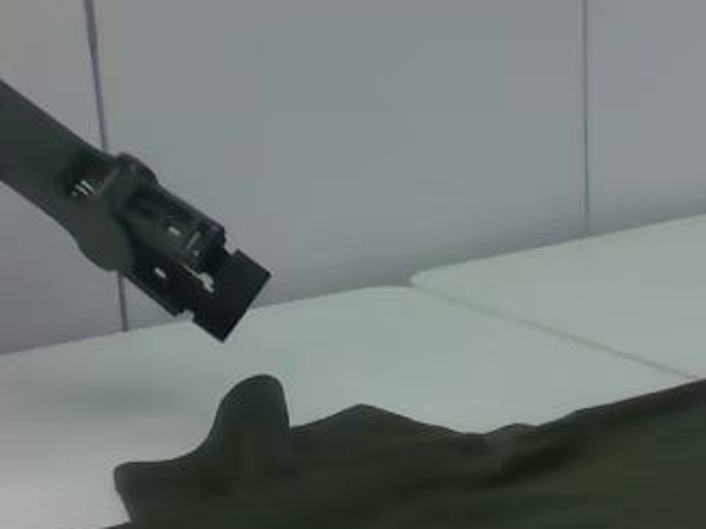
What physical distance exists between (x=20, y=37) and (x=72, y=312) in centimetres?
17.6

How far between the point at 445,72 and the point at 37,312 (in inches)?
13.31

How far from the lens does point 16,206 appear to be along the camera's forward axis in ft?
2.697

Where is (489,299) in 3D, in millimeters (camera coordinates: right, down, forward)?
(91, 23, 869)

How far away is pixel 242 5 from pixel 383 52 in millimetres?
113

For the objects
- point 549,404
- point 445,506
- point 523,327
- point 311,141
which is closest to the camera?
point 445,506

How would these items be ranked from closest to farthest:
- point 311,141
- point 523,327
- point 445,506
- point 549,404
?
point 445,506 → point 549,404 → point 523,327 → point 311,141

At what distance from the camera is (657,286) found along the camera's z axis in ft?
2.862

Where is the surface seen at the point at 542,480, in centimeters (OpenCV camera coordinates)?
(8.0, 9.1, 54.7)

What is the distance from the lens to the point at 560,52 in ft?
3.286

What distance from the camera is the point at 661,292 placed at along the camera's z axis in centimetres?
85.9

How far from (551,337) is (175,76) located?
0.974 ft

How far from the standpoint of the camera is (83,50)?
2.692 feet

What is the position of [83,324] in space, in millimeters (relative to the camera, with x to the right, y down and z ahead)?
(-176, 39, 855)

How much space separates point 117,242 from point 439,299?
1.097 ft

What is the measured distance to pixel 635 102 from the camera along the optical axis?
1.048 metres

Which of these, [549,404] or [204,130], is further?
[204,130]

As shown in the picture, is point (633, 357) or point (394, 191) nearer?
point (633, 357)

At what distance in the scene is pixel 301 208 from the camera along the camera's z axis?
0.918 metres

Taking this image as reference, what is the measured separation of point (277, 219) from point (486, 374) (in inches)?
9.94

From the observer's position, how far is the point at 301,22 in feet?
2.916

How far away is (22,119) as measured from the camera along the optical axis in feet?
1.912
